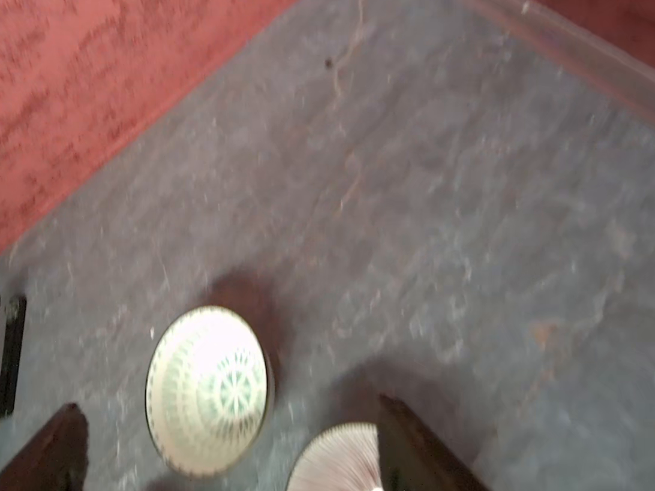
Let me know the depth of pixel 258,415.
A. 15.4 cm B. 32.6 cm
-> B.
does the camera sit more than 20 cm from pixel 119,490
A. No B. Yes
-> B.
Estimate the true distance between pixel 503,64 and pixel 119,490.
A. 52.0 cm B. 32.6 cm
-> A.
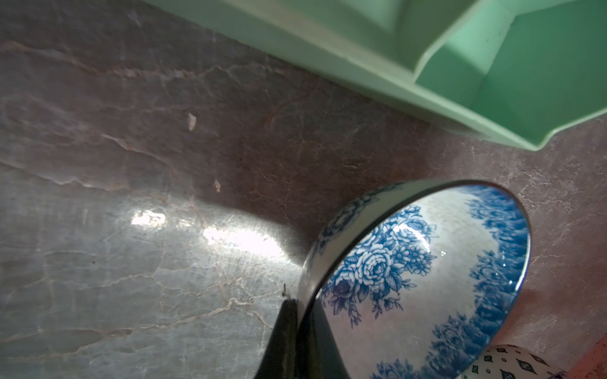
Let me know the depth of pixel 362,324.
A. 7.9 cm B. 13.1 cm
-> B.
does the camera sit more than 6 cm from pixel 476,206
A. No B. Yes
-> B.
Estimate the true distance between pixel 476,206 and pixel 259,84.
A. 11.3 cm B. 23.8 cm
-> A.
